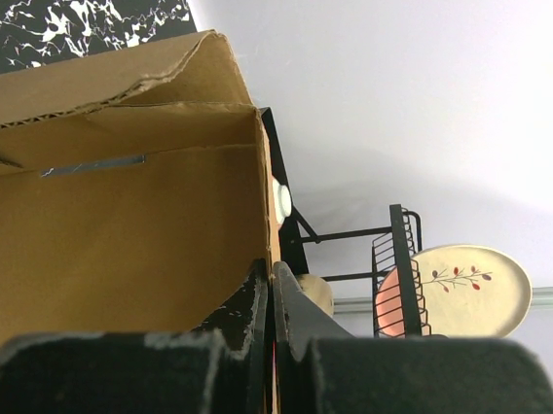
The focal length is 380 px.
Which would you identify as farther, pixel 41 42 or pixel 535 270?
pixel 535 270

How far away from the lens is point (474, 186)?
621 millimetres

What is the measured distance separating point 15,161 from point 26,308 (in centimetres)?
7.4

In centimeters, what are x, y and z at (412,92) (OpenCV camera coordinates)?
(19.9, -16.7, 56.3)

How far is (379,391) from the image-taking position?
30 millimetres

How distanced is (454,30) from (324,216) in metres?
0.362

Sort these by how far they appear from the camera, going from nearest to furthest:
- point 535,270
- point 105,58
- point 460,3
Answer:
1. point 105,58
2. point 460,3
3. point 535,270

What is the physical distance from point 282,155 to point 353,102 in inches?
5.97

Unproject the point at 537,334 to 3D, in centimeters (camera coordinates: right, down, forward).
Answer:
(46.3, 22.7, 66.6)

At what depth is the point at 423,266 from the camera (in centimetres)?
51.3

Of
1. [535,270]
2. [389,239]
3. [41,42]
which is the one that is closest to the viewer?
[41,42]

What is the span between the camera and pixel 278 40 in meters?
0.562

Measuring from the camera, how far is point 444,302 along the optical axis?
1.758 ft

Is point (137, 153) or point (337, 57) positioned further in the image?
point (337, 57)

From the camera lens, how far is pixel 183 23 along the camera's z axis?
1.678 ft

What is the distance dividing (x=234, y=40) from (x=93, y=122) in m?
0.475

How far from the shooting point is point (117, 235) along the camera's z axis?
18.9 centimetres

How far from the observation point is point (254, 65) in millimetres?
590

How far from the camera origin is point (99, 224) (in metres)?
0.191

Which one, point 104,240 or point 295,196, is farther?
point 295,196

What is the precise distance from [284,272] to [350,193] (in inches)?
22.69

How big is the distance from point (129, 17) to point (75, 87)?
341 mm

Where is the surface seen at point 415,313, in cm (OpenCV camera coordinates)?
(15.0, 11.5, 40.8)
